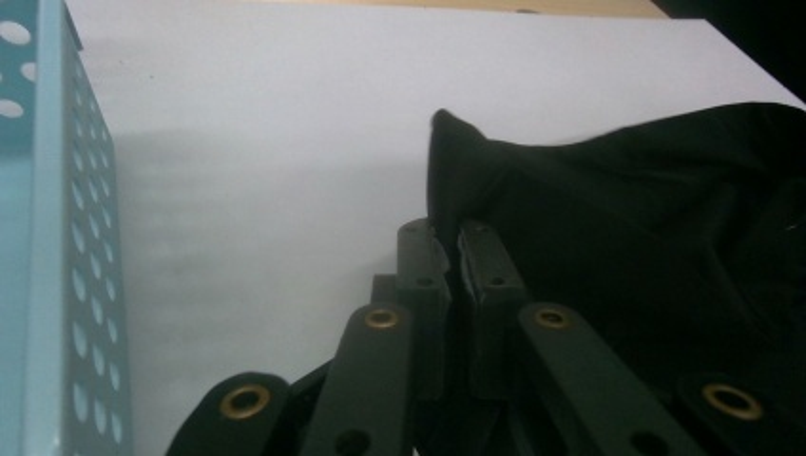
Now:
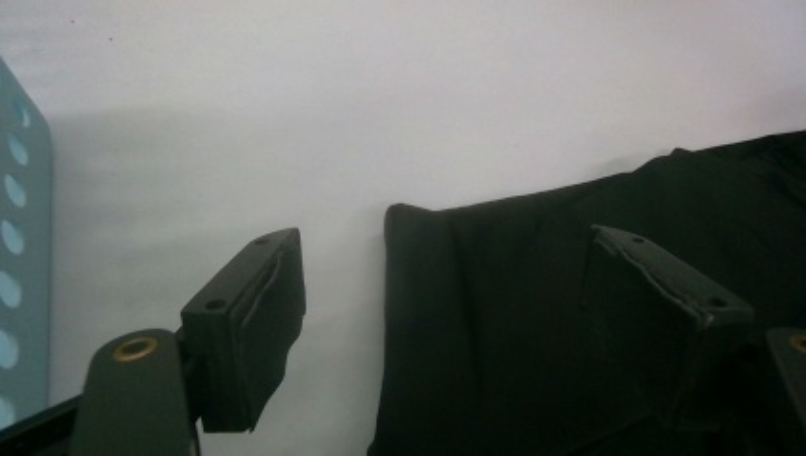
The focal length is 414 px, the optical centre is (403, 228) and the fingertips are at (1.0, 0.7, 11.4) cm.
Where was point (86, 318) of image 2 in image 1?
[147, 280]
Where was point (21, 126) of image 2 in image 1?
[103, 141]
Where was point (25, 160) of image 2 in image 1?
[107, 164]
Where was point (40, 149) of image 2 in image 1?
[111, 157]
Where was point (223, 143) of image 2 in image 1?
[242, 157]
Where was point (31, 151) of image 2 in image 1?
[108, 158]
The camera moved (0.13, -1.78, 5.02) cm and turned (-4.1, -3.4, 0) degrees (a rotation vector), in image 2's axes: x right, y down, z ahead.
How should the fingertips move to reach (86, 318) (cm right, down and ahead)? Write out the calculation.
In image 1: (147, 280)
Lens distortion: small
Without the rotation = (147, 280) rotated by (4.1, 3.4, 0) degrees = (181, 249)
Parallax in x = 181 − 86 = 95 px
Pixels from centre = 181 − 403 = -222 px
Depth = (focal length × move right − pixels from centre × move ahead) ÷ parallax = (414 × 0.13 − (-222) × 5.02) ÷ 95 = (53.82 − (-1114.44)) ÷ 95 = 1168.26 ÷ 95 = 12.3 cm
Right of the camera ≈ -9.6 cm
Down from the camera ≈ 2.7 cm
Offset = (right, down, depth) − fingertips = (-9.6, 2.7, 12.3) − (1.0, 0.7, 11.4) = (-10.6, 2.0, 0.9) cm
Between the fingers? no
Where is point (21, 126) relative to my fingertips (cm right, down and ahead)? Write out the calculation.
In image 1: (103, 141)
Lens distortion: small
Without the rotation = (103, 141) rotated by (4.1, 3.4, 0) degrees = (134, 114)
Parallax in x = 134 − 21 = 113 px
Pixels from centre = 134 − 403 = -269 px
Depth = (focal length × move right − pixels from centre × move ahead) ÷ parallax = (414 × 0.13 − (-269) × 5.02) ÷ 113 = (53.82 − (-1350.38)) ÷ 113 = 1404.2 ÷ 113 = 12.4 cm
Right of the camera = (x − centre x) × depth ÷ focal length = (21 − 403) × 12.4 ÷ 414 = -11.4 cm
Down from the camera = (y − centre y) × depth ÷ focal length = (126 − 228) × 12.4 ÷ 414 = -3.1 cm
Offset = (right, down, depth) − fingertips = (-11.4, -3.1, 12.4) − (1.0, 0.7, 11.4) = (-12.4, -3.8, 1.0) cm
Between the fingers? no
